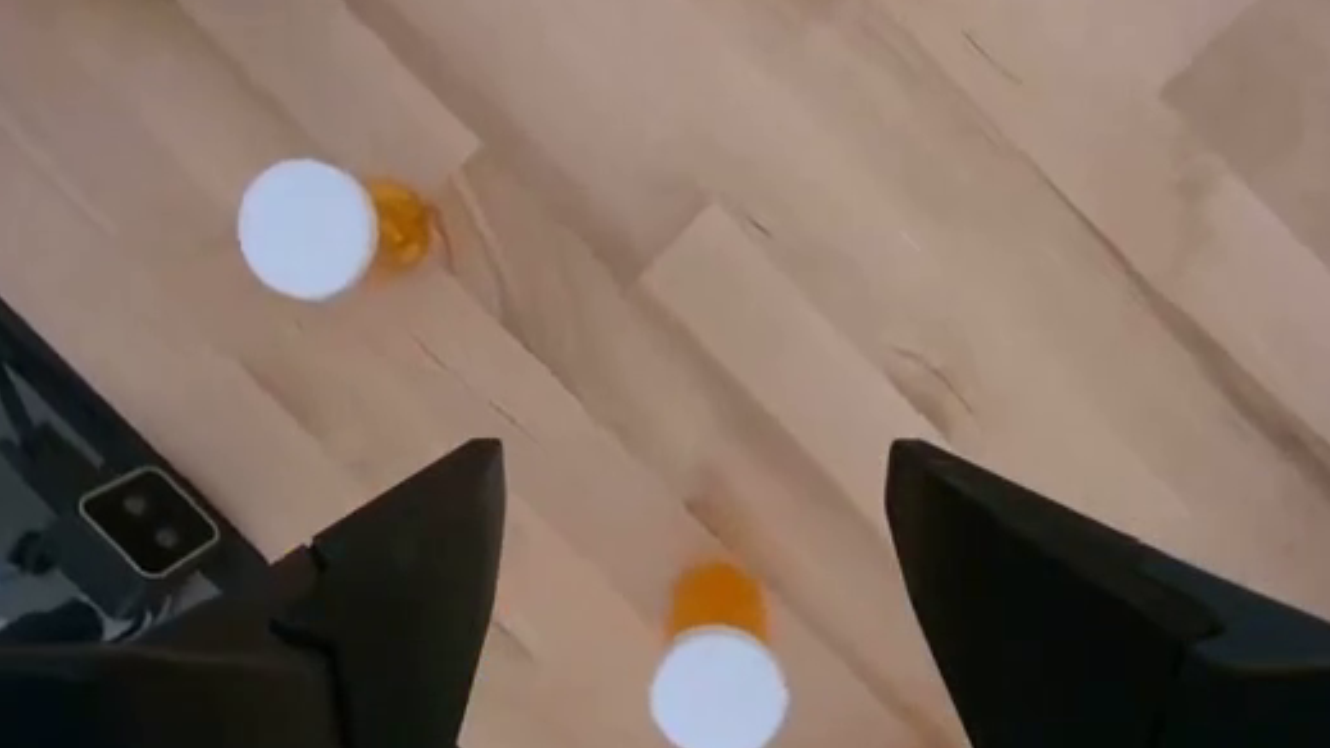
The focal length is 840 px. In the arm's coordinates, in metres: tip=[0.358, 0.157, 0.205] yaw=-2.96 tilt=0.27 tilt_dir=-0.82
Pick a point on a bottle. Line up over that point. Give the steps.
Bottle: pixel (708, 669)
Spot straight below the gripper: (739, 302)
Offset right in the image ≈ -0.006 m
Offset up in the image ≈ -0.113 m
Image right, in the arm's axes = (cos(yaw), sin(yaw)) = (cos(-2.96), sin(-2.96)) = (-0.984, -0.181)
Image up, in the arm's axes = (-sin(yaw), cos(yaw)) = (0.181, -0.984)
Move = offset right * image right + offset up * image up = -0.006 * (-0.984, -0.181) + (-0.113) * (0.181, -0.984) = (-0.015, 0.112) m
New position = tip + move = (0.358, 0.157) + (-0.015, 0.112) = (0.343, 0.269) m
Length of the move = sqrt((-0.015)^2 + 0.112^2) = 0.113 m
Lined up to begin with (within 0.02 m)? 0.113 >= 0.02, so no
